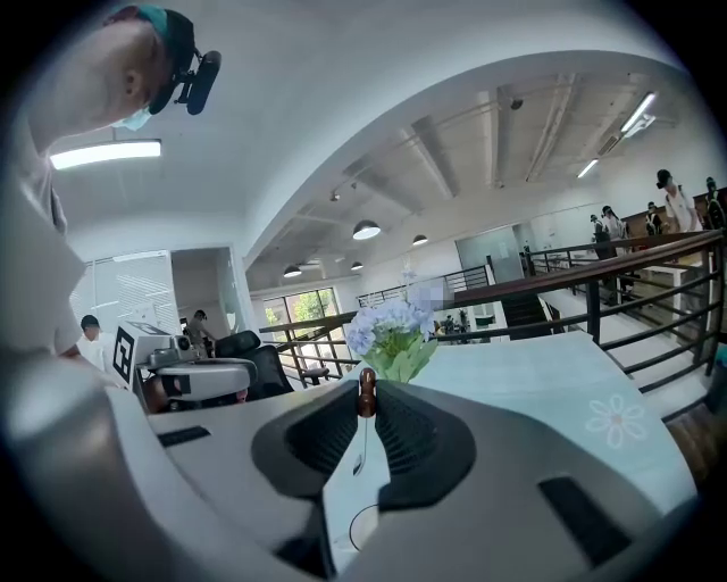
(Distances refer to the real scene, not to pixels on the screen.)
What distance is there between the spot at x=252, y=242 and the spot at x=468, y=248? ~6.12 m
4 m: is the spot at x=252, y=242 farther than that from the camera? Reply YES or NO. NO
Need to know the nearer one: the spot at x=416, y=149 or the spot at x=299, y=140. the spot at x=299, y=140
